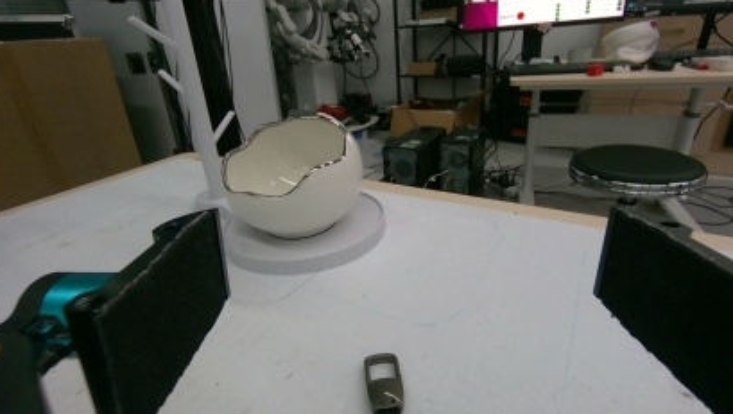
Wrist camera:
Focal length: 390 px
Depth of the surface at x=409, y=22 minus depth of the strap located at x=384, y=391? [feet] Digits only.
Answer:
9.6
Need depth of the surface at x=465, y=63 from the camera. [feet] Digits only.
Answer:
9.7
Estimate how far from the lens the surface at x=647, y=396 is. [feet] Digits only.
Answer:
0.7
Along the viewing direction, how far away is the surface at x=493, y=271? [feet] Digits only.
Answer:
1.1
Camera distance of the surface at x=590, y=190? [feet] Digits only.
Answer:
6.5
Of the two, the surface at x=357, y=65 and the surface at x=603, y=135, which is closest to the camera?
Answer:
surface at x=603, y=135
How far off is the surface at x=590, y=190 from the strap located at x=384, y=391? [feet] Digits only.
Answer:
6.9
